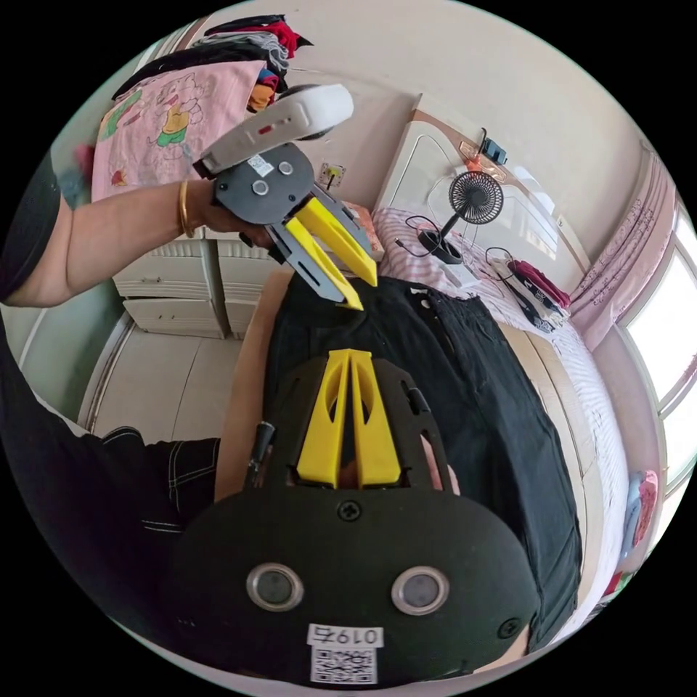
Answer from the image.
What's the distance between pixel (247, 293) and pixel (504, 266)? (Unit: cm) Roughly 159.3 centimetres in a straight line.
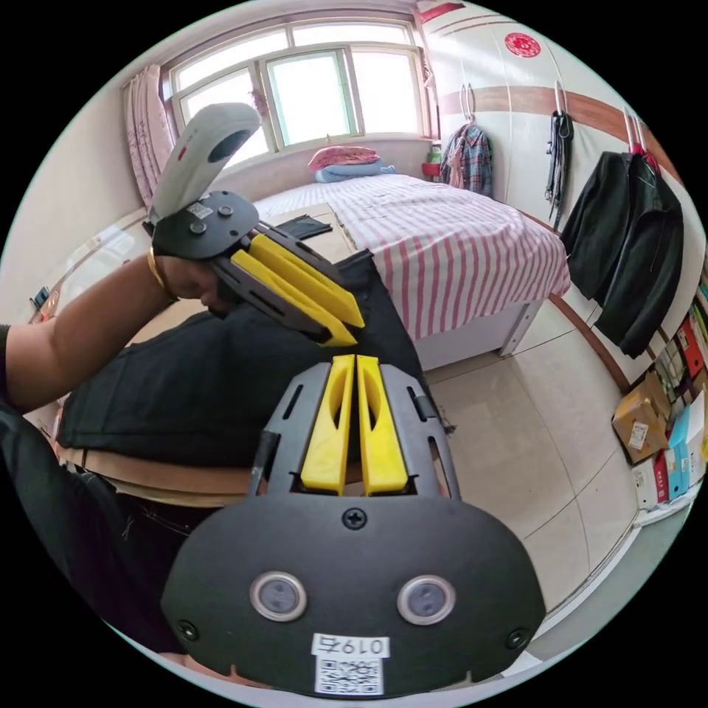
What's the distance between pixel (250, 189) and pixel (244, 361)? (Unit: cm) Roughly 349.5 centimetres in a straight line.
